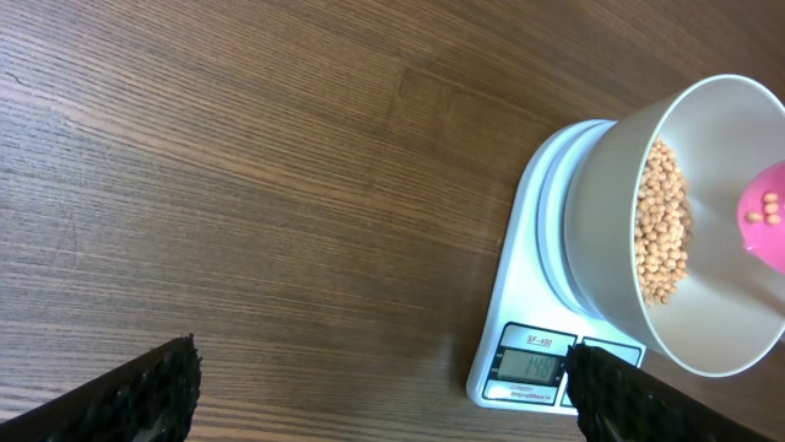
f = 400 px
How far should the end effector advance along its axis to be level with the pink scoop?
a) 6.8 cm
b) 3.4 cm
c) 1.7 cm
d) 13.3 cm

d

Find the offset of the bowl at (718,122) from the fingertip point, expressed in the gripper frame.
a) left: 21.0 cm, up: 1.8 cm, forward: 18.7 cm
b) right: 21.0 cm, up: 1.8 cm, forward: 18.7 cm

b

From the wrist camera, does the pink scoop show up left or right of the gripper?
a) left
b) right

b

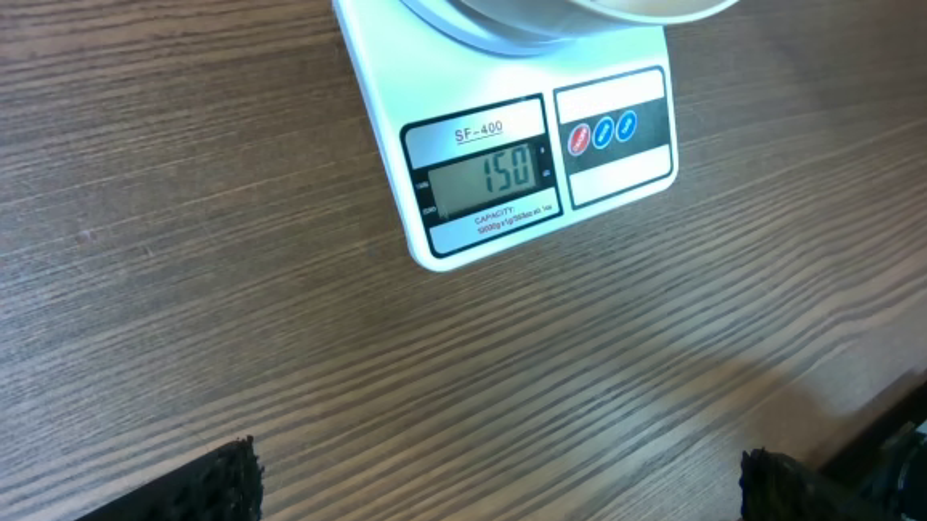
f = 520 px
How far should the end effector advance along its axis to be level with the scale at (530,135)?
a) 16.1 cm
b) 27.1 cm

a

